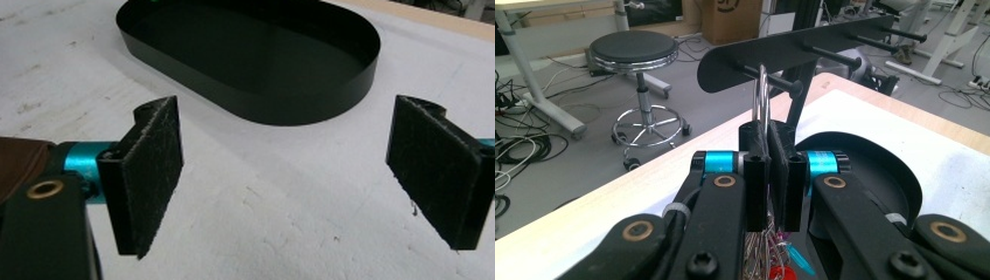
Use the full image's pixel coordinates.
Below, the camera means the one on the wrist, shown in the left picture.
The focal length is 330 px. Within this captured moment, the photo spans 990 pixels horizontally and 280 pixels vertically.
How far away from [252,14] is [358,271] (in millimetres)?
308

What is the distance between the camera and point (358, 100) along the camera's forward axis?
253 mm

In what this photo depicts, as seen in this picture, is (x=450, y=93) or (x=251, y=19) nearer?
(x=450, y=93)

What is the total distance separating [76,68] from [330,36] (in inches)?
10.50

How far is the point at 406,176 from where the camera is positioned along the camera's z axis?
9.8cm

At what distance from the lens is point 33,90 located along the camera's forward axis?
32.5 cm

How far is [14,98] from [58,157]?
0.296m

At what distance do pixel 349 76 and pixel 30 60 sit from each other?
1.137 feet

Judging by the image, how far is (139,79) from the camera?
1.037ft

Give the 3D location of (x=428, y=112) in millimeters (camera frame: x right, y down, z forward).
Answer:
(51, -8, 89)

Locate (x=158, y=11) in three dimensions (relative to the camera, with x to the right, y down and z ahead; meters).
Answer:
(-0.111, -0.163, 0.410)

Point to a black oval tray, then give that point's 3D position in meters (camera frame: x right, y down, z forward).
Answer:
[257,111], at (0.008, -0.022, 0.245)

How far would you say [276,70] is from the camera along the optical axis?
0.298 m

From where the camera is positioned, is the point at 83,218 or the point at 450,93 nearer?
the point at 83,218

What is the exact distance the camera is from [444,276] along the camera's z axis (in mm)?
161

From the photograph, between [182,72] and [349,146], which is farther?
[182,72]

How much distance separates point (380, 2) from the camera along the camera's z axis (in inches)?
15.82

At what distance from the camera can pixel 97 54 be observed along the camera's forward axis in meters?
0.361
